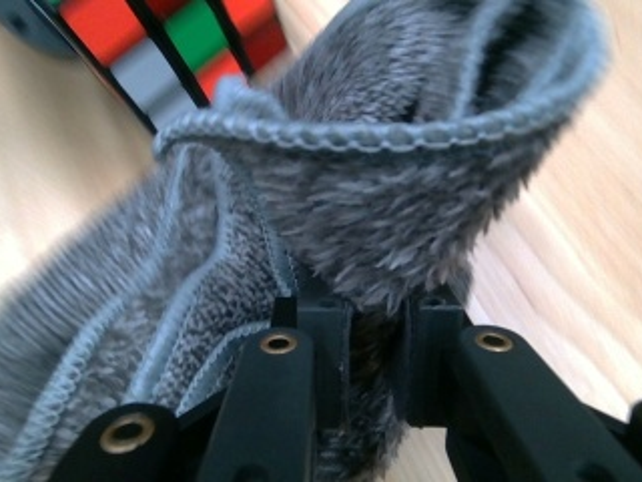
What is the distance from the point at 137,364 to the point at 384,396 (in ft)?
0.168

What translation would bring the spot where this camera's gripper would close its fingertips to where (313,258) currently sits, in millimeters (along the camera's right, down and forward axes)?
(-11, -3, -29)

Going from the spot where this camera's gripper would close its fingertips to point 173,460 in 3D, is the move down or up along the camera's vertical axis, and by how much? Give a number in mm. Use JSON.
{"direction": "down", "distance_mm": 21}

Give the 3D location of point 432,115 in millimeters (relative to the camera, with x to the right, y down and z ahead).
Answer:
(23, -26, 90)

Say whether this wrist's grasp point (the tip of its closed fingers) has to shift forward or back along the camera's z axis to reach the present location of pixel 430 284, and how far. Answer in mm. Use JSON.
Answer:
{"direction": "back", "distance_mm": 29}

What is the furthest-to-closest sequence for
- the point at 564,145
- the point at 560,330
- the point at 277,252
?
the point at 564,145, the point at 560,330, the point at 277,252

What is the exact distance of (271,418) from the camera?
54 millimetres

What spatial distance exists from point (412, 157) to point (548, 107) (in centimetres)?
2.3

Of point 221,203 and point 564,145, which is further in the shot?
point 564,145

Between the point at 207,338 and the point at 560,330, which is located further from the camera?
the point at 560,330

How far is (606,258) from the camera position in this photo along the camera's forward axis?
0.157 m

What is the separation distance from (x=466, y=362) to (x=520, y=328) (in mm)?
92

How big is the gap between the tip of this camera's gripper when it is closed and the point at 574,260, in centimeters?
9.3

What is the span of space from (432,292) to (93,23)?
0.121 m

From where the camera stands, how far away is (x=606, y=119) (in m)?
0.182

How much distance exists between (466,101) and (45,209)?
0.142 meters

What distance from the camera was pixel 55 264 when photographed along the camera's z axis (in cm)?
12.5

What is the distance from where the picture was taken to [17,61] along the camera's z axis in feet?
0.579

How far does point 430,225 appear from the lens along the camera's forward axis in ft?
0.257

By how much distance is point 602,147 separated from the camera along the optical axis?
0.579 feet

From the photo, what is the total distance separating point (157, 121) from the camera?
0.502 ft

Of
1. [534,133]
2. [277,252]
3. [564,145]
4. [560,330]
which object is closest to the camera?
[534,133]

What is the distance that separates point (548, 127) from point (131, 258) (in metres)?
0.095

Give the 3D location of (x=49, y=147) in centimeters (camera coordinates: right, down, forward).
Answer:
(-10.1, -3.5, 16.1)

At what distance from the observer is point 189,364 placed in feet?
0.285

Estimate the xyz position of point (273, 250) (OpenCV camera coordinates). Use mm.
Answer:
(-10, 2, 93)

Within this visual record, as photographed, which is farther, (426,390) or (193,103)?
(193,103)
